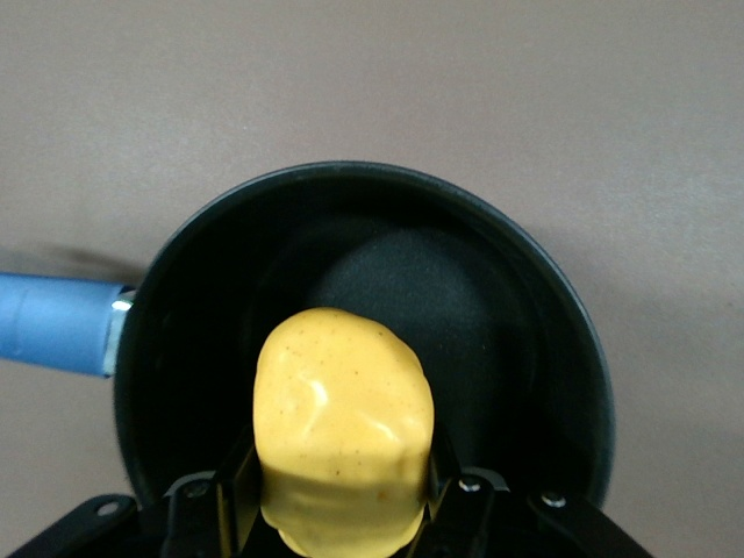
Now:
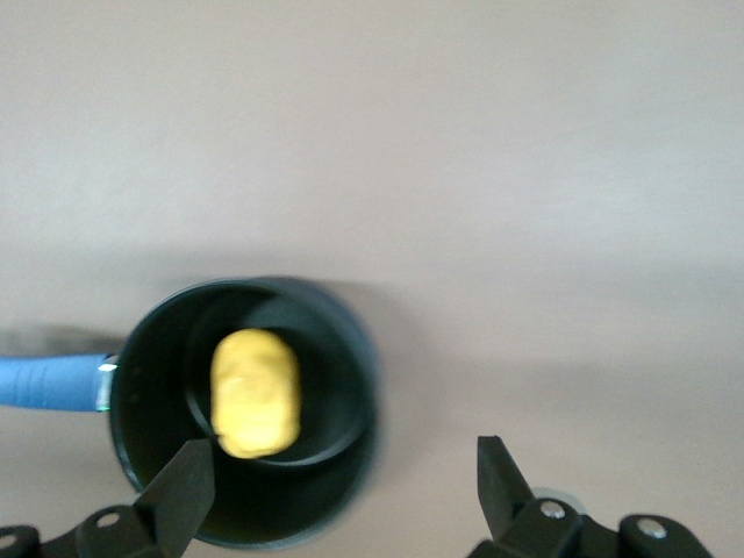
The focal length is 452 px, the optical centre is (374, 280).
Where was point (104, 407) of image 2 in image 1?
[110, 369]
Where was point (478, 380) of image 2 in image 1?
[697, 404]
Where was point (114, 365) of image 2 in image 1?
[130, 304]
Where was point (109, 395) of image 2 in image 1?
[118, 352]
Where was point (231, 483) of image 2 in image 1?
hidden
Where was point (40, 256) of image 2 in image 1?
[62, 154]
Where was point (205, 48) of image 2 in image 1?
out of view
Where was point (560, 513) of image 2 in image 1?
on the gripper
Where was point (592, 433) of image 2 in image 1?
out of view
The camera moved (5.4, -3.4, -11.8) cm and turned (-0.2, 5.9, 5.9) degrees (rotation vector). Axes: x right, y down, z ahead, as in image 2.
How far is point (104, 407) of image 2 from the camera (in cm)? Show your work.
Same point in image 1: (110, 369)
Lens distortion: small
Without the rotation = (110, 369) rotated by (0.2, -5.9, -5.9) degrees = (55, 404)
Parallax in x = 55 − 104 = -49 px
Pixels from centre = 55 − 374 = -319 px
Depth = (focal length × move right − pixels from centre × move ahead) ÷ parallax = (452 × 5.4 − (-319) × (-11.8)) ÷ (-49) = (2440.8 − 3764.2) ÷ (-49) = -1323.4 ÷ (-49) = 27.0 cm
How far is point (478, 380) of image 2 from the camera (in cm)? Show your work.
Same point in image 1: (697, 404)
Lens distortion: small
Without the rotation = (697, 404) rotated by (0.2, -5.9, -5.9) degrees = (641, 365)
Parallax in x = 641 − 478 = 163 px
Pixels from centre = 641 − 374 = 267 px
Depth = (focal length × move right − pixels from centre × move ahead) ÷ parallax = (452 × 5.4 − 267 × (-11.8)) ÷ 163 = (2440.8 − (-3150.6)) ÷ 163 = 5591.4 ÷ 163 = 34.3 cm
